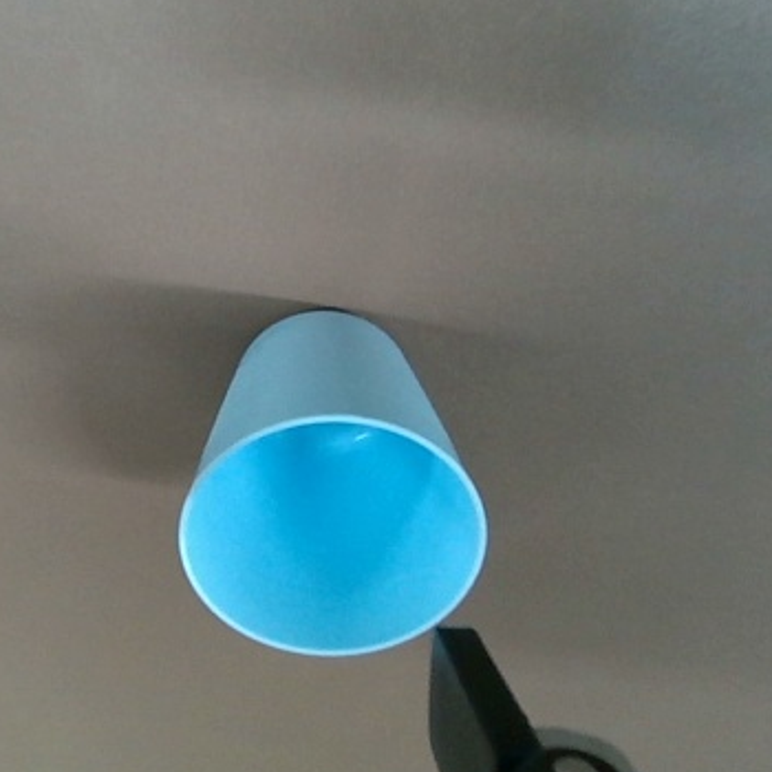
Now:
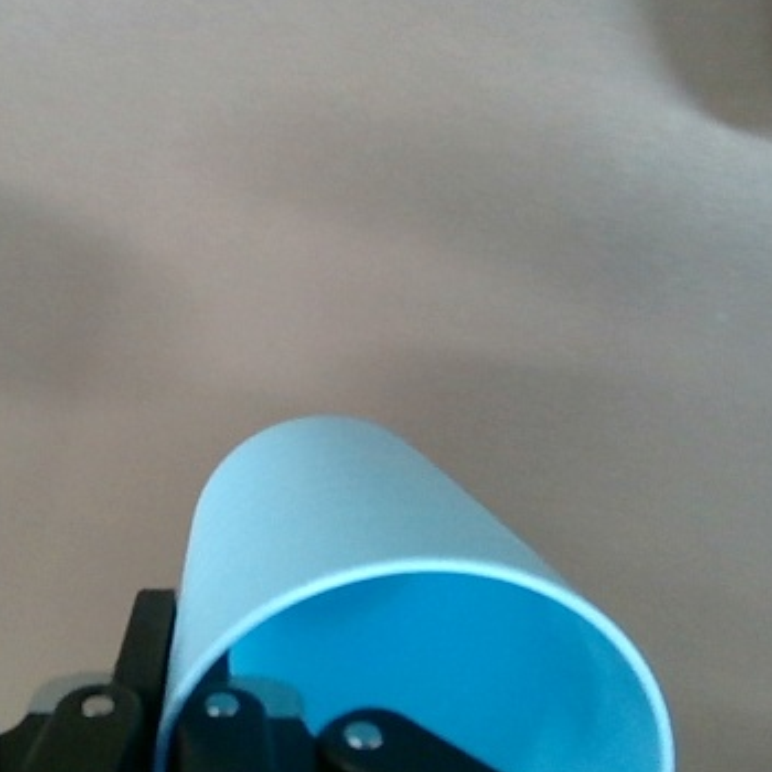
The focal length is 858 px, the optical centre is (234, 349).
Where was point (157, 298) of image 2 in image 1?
[440, 210]
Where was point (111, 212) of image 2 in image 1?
[382, 117]
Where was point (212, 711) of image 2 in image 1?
on the gripper
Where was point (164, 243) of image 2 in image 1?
[446, 144]
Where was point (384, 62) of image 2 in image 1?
out of view
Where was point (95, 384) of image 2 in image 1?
[372, 319]
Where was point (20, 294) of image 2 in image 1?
[281, 229]
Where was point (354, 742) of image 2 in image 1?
on the gripper
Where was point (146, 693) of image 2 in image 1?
on the gripper
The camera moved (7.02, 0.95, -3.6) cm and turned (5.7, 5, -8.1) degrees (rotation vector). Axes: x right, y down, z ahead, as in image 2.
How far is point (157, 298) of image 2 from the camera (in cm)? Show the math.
Match in image 1: (440, 210)
Lens distortion: small
With the camera's turn undone = (440, 210) rotated by (-5.7, -5, 8.1) degrees = (372, 322)
Parallax in x = 372 - 157 = 215 px
Pixels from centre = 372 - 234 = 138 px
Depth = (focal length * move right - pixels from centre * move ahead) / parallax = (858 * 7.02 - 138 * (-3.6)) / 215 = (6023.16 - (-496.8)) / 215 = 6519.96 / 215 = 30.3 cm
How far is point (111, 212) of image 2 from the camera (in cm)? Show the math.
Match in image 1: (382, 117)
Lens distortion: small
With the camera's turn undone = (382, 117) rotated by (-5.7, -5, 8.1) degrees = (328, 226)
Parallax in x = 328 - 111 = 217 px
Pixels from centre = 328 - 234 = 94 px
Depth = (focal length * move right - pixels from centre * move ahead) / parallax = (858 * 7.02 - 94 * (-3.6)) / 217 = (6023.16 - (-338.4)) / 217 = 6361.56 / 217 = 29.3 cm
